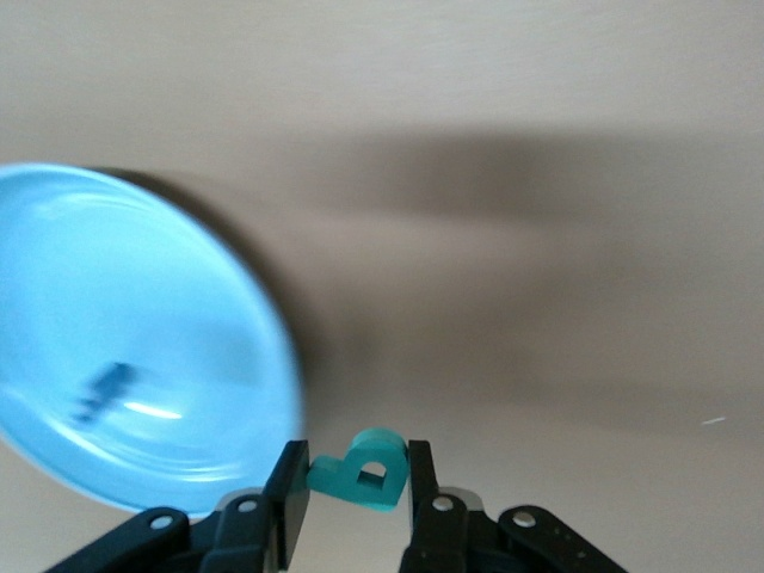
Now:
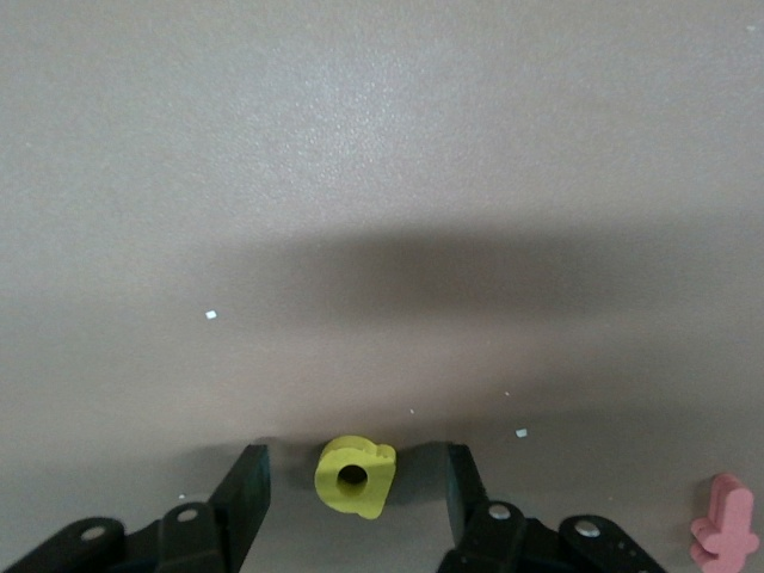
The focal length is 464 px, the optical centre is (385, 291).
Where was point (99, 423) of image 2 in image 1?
[683, 351]
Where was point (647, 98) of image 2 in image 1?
out of view
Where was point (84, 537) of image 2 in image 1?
on the gripper
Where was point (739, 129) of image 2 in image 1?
out of view
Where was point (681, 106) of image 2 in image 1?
out of view
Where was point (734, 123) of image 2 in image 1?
out of view
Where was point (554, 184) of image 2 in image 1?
out of view
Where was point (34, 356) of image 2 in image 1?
[658, 290]
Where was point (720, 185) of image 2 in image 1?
out of view
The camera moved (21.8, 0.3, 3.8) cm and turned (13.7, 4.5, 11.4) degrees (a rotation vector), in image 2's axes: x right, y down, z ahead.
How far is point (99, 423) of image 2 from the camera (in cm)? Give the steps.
In image 1: (683, 351)
Lens distortion: small
Without the rotation = (683, 351) rotated by (-13.7, -4.5, -11.4) degrees = (663, 405)
Shift in x = 663 - 99 = 564 px
Pixels from centre = 663 - 385 = 278 px
Depth = (focal length * move right - pixels from centre * move ahead) / shift = (464 * 21.8 - 278 * 3.8) / 564 = (10115.2 - 1056.4) / 564 = 9058.8 / 564 = 16.1 cm
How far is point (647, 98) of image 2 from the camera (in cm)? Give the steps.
In image 1: out of view, so can't triangulate
Depth ≈ 13.3 cm
